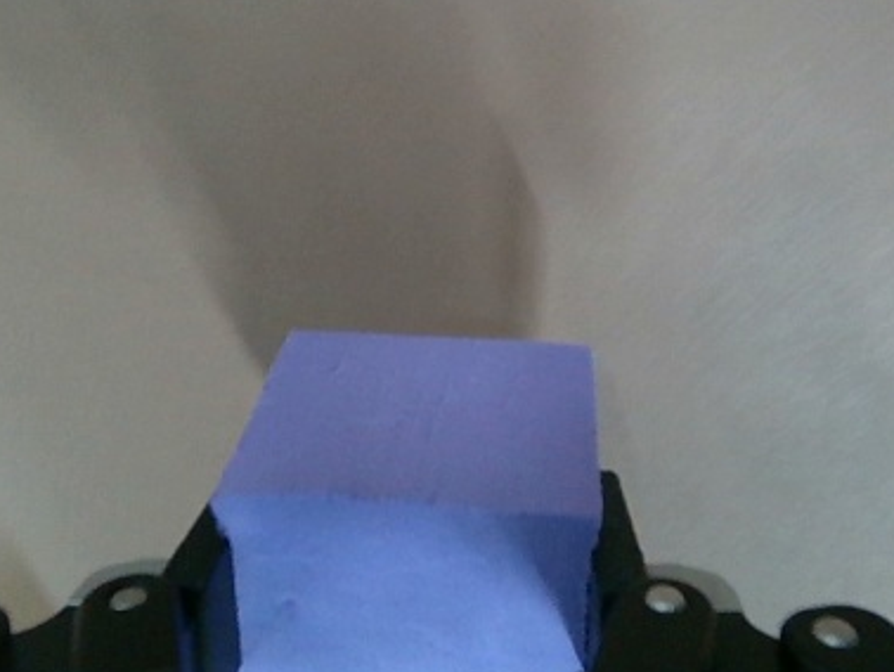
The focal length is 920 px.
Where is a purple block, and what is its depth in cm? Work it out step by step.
Pixel: (410, 495)
Opposite edges: (235, 547), (592, 547)
Size in pixels = 592 - 235 = 357 px
True size: about 5.1 cm
Depth = focal length * true size / size in pixels = 920 * 5.1 / 357 = 13.1 cm
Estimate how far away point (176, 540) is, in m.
0.252
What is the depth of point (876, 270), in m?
0.209
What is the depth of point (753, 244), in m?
0.209
